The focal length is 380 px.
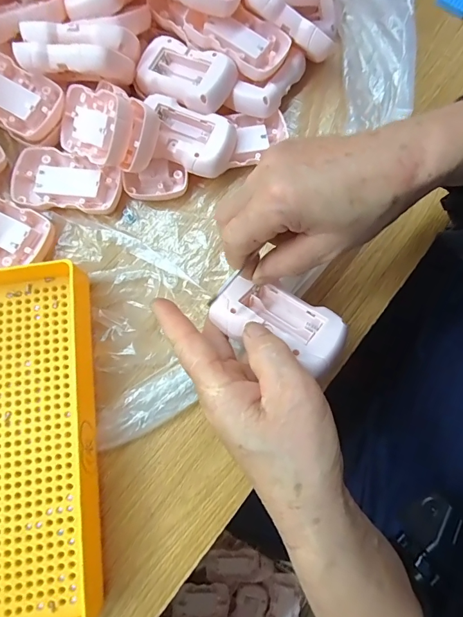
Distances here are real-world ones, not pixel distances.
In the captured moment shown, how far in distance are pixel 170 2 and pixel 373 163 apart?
0.951 ft

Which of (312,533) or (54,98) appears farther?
(54,98)

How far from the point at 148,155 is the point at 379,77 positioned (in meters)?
0.203

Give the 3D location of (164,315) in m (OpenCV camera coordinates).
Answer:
(-0.039, 0.003, 0.234)

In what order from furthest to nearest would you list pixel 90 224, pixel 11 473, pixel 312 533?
pixel 90 224
pixel 11 473
pixel 312 533

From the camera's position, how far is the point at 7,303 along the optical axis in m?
0.319

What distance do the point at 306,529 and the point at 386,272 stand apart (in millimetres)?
211

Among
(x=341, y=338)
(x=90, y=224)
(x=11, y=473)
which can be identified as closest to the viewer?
(x=341, y=338)

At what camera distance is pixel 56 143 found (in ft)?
1.138

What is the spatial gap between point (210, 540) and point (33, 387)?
17.3cm

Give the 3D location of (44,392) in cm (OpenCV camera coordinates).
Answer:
(-13.7, 6.1, 30.2)

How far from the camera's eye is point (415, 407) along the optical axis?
1.192ft

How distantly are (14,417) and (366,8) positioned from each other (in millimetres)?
420

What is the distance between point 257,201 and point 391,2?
215 mm

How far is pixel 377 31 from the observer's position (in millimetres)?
287

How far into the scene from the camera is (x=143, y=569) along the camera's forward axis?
11.33 inches

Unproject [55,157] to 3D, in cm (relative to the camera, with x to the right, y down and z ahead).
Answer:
(-15.3, -13.6, 34.2)

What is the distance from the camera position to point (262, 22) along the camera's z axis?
1.050 feet

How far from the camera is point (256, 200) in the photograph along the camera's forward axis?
19.5 cm

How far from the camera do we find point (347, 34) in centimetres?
30.9

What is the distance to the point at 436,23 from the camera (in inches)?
14.05

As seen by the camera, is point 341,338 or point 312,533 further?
point 341,338
